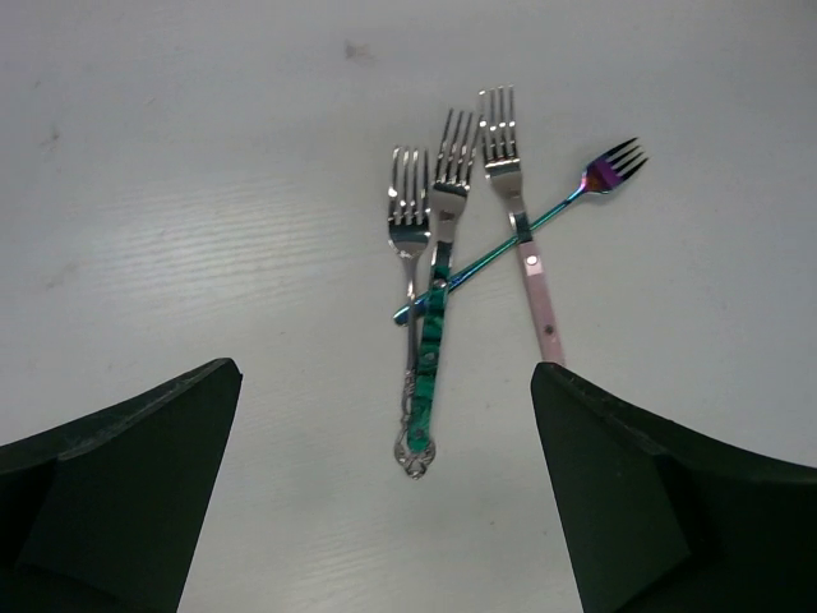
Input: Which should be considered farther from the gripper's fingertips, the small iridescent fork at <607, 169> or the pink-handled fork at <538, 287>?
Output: small iridescent fork
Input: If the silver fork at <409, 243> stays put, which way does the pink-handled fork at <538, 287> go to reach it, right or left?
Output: left
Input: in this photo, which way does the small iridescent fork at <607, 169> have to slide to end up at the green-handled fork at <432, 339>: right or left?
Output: left
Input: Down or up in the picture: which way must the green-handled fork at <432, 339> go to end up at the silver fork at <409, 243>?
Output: up
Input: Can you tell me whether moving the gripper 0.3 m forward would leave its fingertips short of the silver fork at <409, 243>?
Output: No
